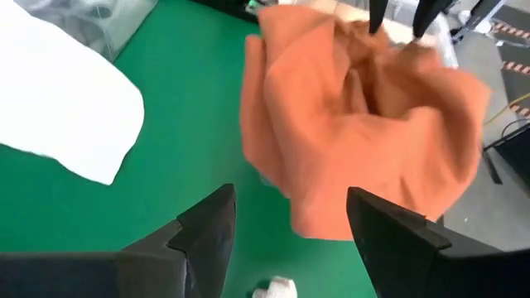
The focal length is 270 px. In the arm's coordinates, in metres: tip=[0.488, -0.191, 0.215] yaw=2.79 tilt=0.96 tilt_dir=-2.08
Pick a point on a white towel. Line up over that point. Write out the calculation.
White towel: pixel (72, 103)
Where the gripper would land: (231, 277)
Offset right in the image ≈ -0.213 m
Offset up in the image ≈ 0.180 m
Image right, in the arm's axes = (cos(yaw), sin(yaw)) = (cos(2.79), sin(2.79)) = (-0.939, 0.344)
Image up, in the arm's axes = (-sin(yaw), cos(yaw)) = (-0.344, -0.939)
Move = offset right × image right + offset up × image up = -0.213 × (-0.939, 0.344) + 0.180 × (-0.344, -0.939) = (0.138, -0.242) m
New position = tip + move = (0.488, -0.191) + (0.138, -0.242) = (0.626, -0.433) m
Distance to move = √(0.138² + (-0.242)²) = 0.279 m
Lined up before the move (within 0.02 m)? 0.279 ≥ 0.02, so no
